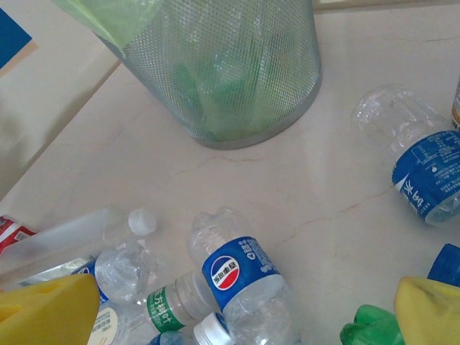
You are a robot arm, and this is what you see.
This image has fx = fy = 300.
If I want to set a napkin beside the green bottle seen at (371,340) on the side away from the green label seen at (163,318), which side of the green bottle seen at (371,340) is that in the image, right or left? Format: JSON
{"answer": "right"}
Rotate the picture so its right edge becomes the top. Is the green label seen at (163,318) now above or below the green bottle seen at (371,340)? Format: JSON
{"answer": "below"}
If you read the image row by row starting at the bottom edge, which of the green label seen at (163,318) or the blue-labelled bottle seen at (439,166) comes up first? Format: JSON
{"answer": "the green label"}
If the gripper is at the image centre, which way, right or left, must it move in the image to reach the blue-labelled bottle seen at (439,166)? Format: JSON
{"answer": "right"}
